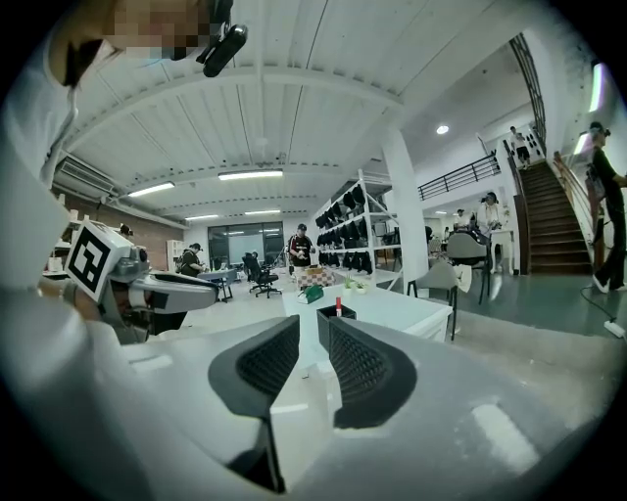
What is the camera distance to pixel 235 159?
231.0cm

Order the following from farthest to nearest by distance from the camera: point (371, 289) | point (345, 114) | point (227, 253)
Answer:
point (227, 253)
point (345, 114)
point (371, 289)

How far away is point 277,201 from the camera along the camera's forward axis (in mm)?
4519

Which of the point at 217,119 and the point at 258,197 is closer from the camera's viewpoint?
the point at 217,119

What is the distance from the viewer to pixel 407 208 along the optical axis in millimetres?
1568

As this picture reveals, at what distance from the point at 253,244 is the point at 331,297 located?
4401mm

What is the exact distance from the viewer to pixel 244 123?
1.58 metres

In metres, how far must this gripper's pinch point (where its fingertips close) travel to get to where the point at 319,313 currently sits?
0.34

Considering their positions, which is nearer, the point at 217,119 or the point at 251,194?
the point at 217,119

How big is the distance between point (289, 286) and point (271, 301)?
1207 mm

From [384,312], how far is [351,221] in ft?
5.00

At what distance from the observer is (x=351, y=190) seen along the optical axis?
6.222ft

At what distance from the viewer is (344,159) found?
2.71m

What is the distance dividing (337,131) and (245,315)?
3.44 meters

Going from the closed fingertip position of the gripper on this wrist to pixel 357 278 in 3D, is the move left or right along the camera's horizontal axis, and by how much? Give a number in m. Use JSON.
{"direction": "right", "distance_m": 0.593}

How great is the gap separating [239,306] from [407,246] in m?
3.18

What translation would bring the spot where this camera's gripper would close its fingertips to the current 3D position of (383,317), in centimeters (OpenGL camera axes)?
(29.2, -24.3, -42.9)

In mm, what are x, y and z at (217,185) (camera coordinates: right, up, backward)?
(-2365, 1464, -3117)

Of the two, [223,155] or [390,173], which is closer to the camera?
[390,173]

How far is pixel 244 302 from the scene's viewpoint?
300.7 cm

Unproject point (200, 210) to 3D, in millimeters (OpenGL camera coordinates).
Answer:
(-3674, 1110, -4068)

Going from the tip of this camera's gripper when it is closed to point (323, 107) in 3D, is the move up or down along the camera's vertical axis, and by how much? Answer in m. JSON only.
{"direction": "up", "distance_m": 1.811}

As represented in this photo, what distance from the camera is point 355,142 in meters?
2.21

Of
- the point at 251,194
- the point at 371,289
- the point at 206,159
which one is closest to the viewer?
the point at 371,289

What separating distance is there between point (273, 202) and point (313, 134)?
283.1cm

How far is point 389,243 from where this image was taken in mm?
1837

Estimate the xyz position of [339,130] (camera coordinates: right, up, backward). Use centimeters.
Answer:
(39.9, 176.2, -192.9)
